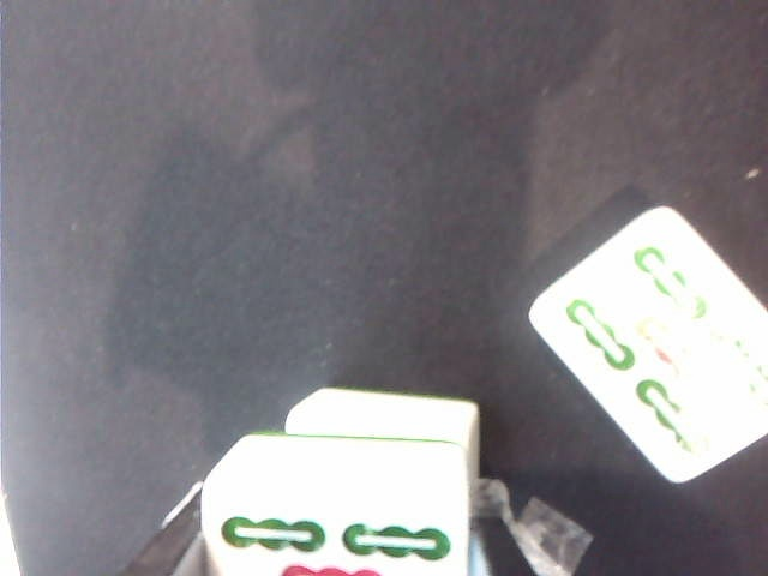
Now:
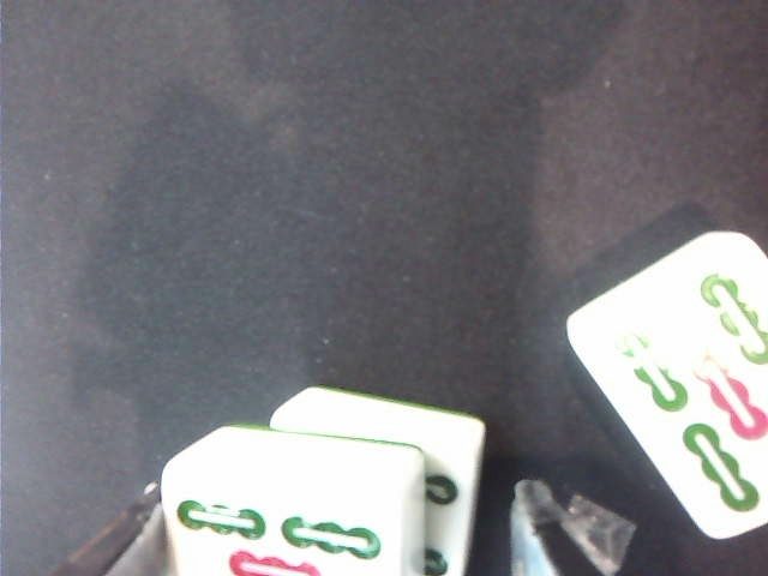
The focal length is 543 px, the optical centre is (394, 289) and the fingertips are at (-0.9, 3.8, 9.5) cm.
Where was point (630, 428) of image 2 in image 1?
[590, 389]
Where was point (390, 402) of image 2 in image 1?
[394, 396]
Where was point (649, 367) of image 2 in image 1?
[599, 333]
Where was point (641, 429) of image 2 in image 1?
[599, 389]
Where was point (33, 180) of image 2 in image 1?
[61, 232]
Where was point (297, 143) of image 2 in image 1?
[286, 173]
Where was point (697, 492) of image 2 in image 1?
[655, 441]
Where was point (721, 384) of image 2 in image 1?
[662, 341]
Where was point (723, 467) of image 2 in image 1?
[673, 415]
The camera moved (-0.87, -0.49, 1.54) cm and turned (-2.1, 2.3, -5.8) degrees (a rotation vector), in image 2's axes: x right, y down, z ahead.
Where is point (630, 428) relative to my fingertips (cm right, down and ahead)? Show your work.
Match in image 1: (590, 389)
Lens distortion: small
Corrected for the turn = (590, 389) rotated by (2.1, -2.3, 5.8) degrees = (555, 385)
Shift in x = 555 - 630 = -75 px
Pixels from centre = 555 - 394 = 161 px
Depth = (focal length * move right - pixels from centre * move ahead) / shift = (543 * (-0.87) - 161 * 1.54) / (-75) = (-472.41 - 247.94) / (-75) = -720.35 / (-75) = 9.6 cm
Right of the camera = (x - centre x) * depth / focal length = (630 - 394) * 9.6 / 543 = 4.2 cm
Down from the camera = (y - centre y) * depth / focal length = (428 - 289) * 9.6 / 543 = 2.5 cm
From the fingertips = (right, down, depth) - fingertips = (4.2, 2.5, 9.6) - (-0.9, 3.8, 9.5) = (5.1, -1.3, 0.1) cm
Would the fingertips close on that exact spot? no
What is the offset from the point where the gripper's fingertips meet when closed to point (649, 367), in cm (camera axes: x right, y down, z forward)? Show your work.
Match in image 1: (599, 333)
Lens distortion: small
Corrected for the turn = (599, 333) rotated by (2.1, -2.3, 5.8) degrees = (570, 332)
Shift in x = 570 - 649 = -79 px
Pixels from centre = 570 - 394 = 176 px
Depth = (focal length * move right - pixels from centre * move ahead) / shift = (543 * (-0.87) - 176 * 1.54) / (-79) = (-472.41 - 271.04) / (-79) = -743.45 / (-79) = 9.4 cm
Right of the camera = (x - centre x) * depth / focal length = (649 - 394) * 9.4 / 543 = 4.4 cm
Down from the camera = (y - centre y) * depth / focal length = (367 - 289) * 9.4 / 543 = 1.4 cm
From the fingertips = (right, down, depth) - fingertips = (4.4, 1.4, 9.4) - (-0.9, 3.8, 9.5) = (5.3, -2.4, -0.1) cm
Would the fingertips close on that exact spot? no
